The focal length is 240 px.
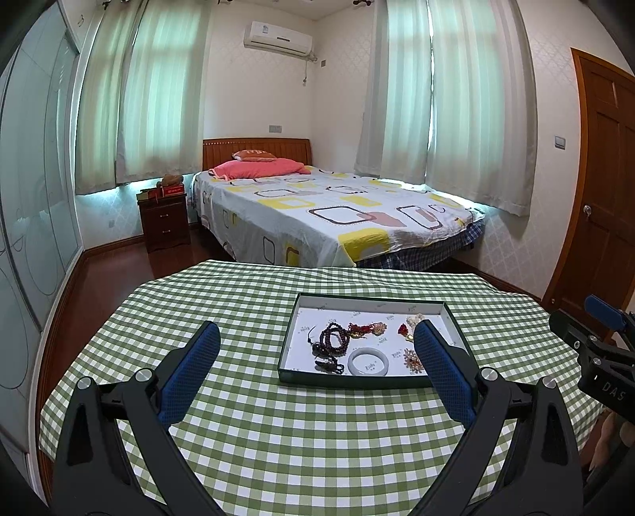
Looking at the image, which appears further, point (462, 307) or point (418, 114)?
point (418, 114)

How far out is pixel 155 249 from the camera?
73.49 inches

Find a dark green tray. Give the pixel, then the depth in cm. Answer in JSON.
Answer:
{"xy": [349, 380], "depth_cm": 32.1}

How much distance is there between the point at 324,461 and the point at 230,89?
114.97 inches

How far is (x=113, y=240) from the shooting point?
5.985ft

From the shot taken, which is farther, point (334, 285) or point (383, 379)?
point (334, 285)

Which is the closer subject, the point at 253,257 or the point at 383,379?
the point at 383,379

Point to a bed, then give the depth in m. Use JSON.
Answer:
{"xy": [329, 214], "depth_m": 0.953}

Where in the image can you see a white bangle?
(368, 361)

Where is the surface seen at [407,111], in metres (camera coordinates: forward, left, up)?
(1.708, -0.760, 1.224)

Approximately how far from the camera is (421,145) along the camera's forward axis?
173.7 centimetres

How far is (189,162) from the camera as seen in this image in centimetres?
201.8

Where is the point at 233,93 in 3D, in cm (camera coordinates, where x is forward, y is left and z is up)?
(211.0, 91.5, 177.3)

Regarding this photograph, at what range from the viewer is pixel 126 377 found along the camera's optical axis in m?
0.282

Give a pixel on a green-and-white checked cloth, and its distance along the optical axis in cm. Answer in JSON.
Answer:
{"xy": [301, 441], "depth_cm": 25.0}

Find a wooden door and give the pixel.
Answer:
(603,178)

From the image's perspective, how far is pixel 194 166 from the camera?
205.6 cm

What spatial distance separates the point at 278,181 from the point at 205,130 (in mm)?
1129

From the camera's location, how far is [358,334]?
1.466 feet

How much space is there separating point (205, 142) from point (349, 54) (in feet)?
6.089

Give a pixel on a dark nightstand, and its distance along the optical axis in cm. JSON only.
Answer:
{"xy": [163, 220], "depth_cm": 183.0}

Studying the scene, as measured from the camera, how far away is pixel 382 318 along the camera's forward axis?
19.41 inches

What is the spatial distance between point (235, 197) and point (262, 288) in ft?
3.010
